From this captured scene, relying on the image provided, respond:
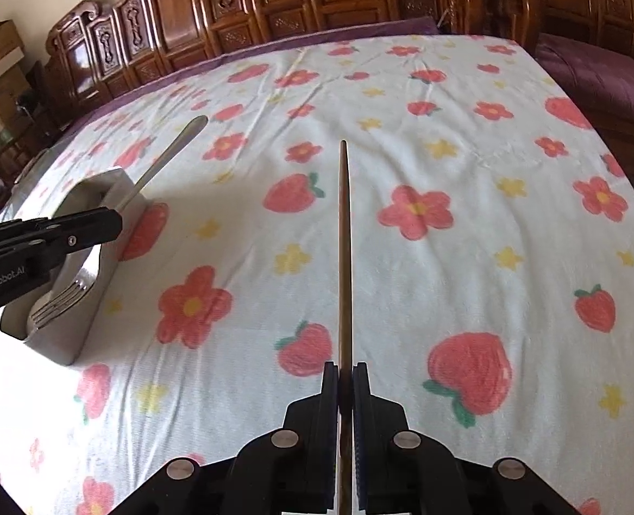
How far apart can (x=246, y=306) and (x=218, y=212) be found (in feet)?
0.36

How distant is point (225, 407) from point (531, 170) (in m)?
0.30

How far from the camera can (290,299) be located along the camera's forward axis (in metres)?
0.22

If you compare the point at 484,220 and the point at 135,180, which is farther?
the point at 135,180

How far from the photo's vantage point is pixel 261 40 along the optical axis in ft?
3.60

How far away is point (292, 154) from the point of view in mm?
321

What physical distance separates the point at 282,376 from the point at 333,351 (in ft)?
0.11

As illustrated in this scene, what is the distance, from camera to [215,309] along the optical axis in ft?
0.75

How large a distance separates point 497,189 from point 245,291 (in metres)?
0.21

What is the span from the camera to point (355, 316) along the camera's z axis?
0.650 feet

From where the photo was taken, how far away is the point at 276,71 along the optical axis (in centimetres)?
49.9

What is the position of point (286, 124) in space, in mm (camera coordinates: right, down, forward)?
(-37, -154, 364)

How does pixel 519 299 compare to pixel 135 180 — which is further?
pixel 135 180

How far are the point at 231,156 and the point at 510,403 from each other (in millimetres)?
342

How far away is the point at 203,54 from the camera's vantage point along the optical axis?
3.825ft

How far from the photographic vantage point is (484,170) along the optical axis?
0.25 metres

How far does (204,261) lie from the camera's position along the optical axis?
26.0cm

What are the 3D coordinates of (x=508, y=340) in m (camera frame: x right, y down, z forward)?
(0.108, 0.045, 0.164)

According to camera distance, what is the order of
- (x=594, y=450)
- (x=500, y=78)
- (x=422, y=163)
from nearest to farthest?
(x=594, y=450), (x=422, y=163), (x=500, y=78)

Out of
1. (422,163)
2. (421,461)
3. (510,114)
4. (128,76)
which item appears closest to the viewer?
(421,461)

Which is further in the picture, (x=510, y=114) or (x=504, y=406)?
(x=510, y=114)

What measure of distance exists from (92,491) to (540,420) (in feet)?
0.99

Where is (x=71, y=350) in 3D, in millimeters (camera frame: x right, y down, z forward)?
(-221, 74, 231)
